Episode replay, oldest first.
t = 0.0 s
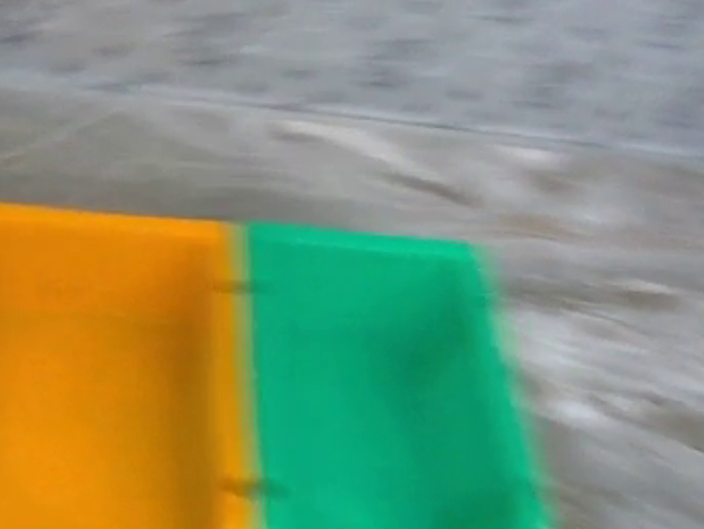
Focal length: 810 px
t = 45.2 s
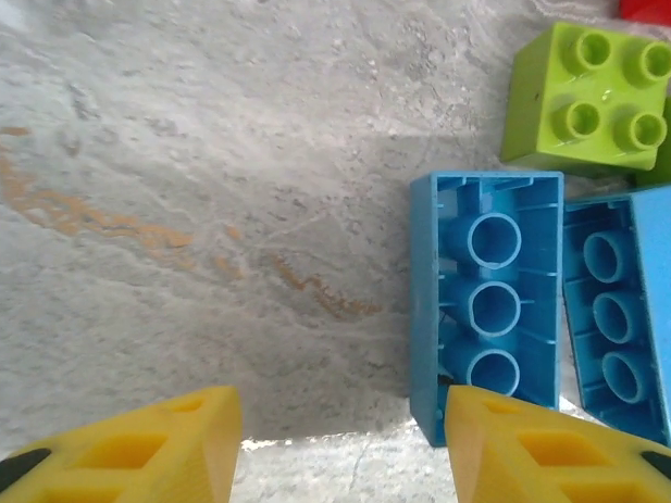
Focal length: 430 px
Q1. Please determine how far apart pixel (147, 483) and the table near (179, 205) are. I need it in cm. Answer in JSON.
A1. {"result_cm": 7.3}

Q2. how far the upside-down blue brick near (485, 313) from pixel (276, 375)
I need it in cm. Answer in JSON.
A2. {"result_cm": 5.8}

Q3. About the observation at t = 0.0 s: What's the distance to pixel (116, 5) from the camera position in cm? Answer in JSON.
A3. {"result_cm": 46.1}

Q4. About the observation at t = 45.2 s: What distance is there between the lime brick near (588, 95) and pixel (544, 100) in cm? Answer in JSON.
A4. {"result_cm": 1.1}

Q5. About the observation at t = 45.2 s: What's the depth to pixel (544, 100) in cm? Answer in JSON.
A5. {"result_cm": 10.2}

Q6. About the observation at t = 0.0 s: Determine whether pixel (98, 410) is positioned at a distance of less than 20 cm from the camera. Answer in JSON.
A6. {"result": false}

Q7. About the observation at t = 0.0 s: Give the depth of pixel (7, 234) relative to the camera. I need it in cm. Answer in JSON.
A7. {"result_cm": 33.8}

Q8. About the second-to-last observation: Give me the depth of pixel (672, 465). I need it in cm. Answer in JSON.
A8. {"result_cm": 46.3}

